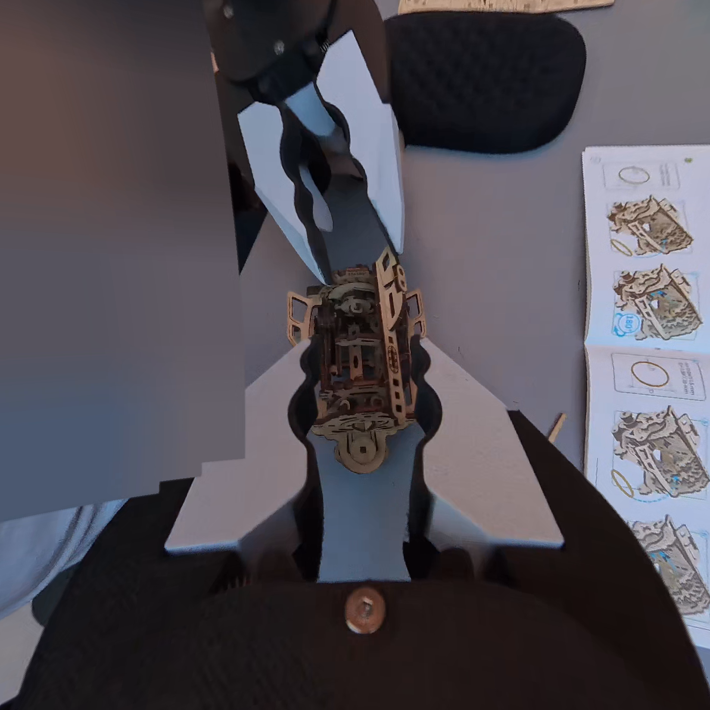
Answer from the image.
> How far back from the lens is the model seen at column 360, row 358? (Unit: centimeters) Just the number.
17.4
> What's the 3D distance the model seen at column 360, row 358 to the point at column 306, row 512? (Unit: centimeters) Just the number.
10.8
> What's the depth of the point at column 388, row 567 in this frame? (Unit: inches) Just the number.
7.8
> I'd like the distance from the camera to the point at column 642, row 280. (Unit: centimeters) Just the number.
20.7
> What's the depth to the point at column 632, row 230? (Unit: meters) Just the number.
0.221
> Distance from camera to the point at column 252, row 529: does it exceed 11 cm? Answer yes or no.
no
